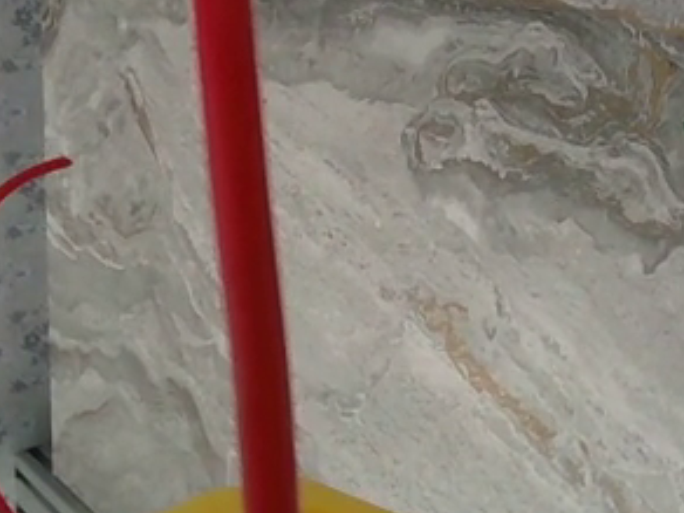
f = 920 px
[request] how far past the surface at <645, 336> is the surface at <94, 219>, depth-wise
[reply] Approx. 9.3 in.
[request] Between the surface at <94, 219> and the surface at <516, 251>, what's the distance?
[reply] Approx. 11.3 in.
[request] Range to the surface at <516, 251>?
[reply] Approx. 11.9 in.
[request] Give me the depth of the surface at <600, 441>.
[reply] Approx. 11.5 in.
